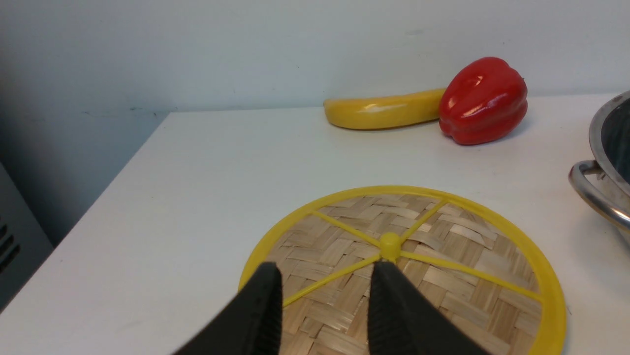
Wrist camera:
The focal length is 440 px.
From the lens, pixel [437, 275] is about 11.5 inches away.
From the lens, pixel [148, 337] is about 12.1 inches away.
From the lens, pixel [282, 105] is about 23.0 inches away.
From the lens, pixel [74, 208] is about 29.1 inches away.
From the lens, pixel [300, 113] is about 22.3 inches away.
